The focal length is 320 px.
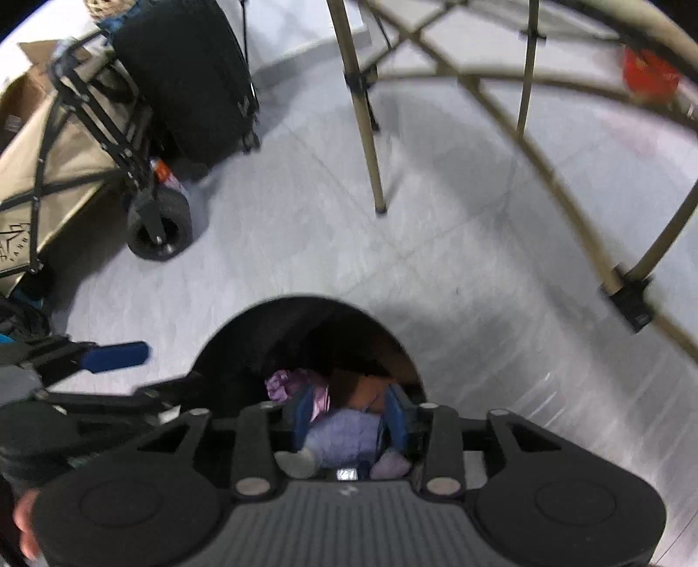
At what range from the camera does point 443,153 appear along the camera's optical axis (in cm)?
66.0

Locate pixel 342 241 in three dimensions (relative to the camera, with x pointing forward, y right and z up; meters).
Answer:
(0.621, -0.016, 0.141)

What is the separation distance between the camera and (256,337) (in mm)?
324

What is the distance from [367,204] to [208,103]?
483mm

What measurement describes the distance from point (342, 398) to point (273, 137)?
77.1cm

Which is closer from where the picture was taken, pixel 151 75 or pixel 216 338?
pixel 216 338

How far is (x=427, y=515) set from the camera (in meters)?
0.05

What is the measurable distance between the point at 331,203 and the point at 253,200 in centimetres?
20.8

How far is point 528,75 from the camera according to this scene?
14.6cm

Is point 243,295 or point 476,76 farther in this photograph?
point 243,295

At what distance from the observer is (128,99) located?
504 millimetres

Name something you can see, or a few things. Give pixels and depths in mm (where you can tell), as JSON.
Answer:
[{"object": "beige folding wagon", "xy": [57, 166]}, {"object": "lavender plush toy", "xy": [345, 436], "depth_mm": 396}, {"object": "black suitcase", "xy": [188, 74], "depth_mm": 532}]

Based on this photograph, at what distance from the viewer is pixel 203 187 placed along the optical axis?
80.9 cm

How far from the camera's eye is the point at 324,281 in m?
0.60

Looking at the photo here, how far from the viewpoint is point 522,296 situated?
0.50m

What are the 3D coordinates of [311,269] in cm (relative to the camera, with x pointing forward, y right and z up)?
(61.2, -7.3, 8.5)

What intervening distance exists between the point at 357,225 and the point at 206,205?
436mm

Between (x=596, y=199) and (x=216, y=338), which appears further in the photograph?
(x=596, y=199)
